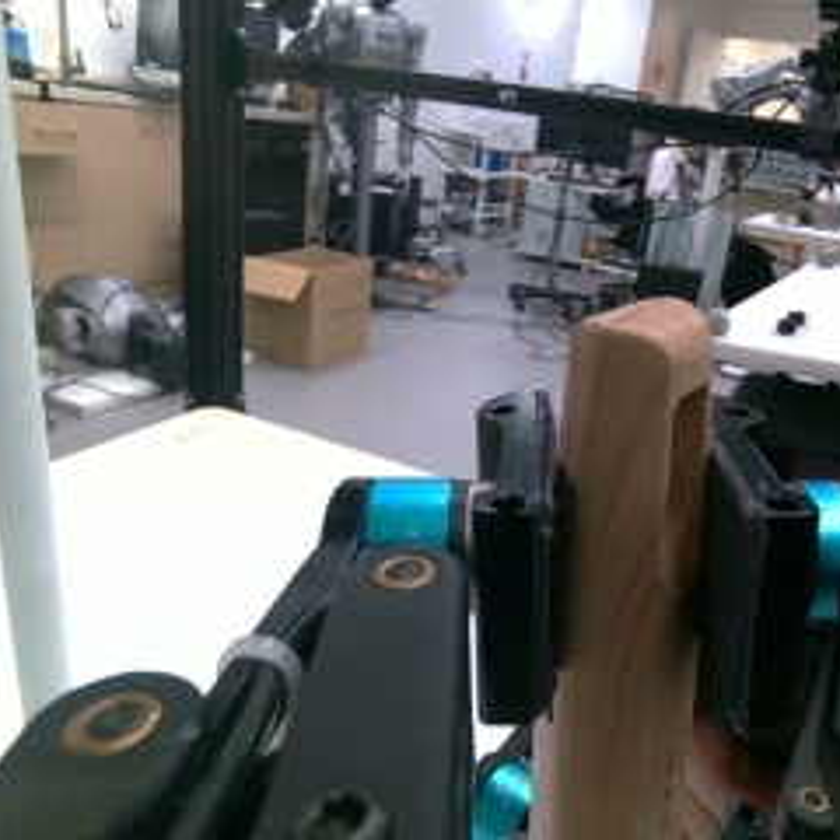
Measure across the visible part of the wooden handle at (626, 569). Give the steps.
Actual size ≈ 1.5 cm
Endpoints: (567, 565), (693, 575)
Size in the image = √((693 − 567)² + (575 − 565)²) = 126 px
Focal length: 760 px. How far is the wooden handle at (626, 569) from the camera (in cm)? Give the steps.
Depth = focal length × actual size ÷ size in the image = 760 × 1.5 ÷ 126 = 9.0 cm
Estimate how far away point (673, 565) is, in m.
0.087
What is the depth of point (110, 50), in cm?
314.2
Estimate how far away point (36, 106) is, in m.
2.405
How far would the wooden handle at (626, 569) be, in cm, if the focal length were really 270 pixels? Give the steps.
Depth = focal length × actual size ÷ size in the image = 270 × 1.5 ÷ 126 = 3.2 cm
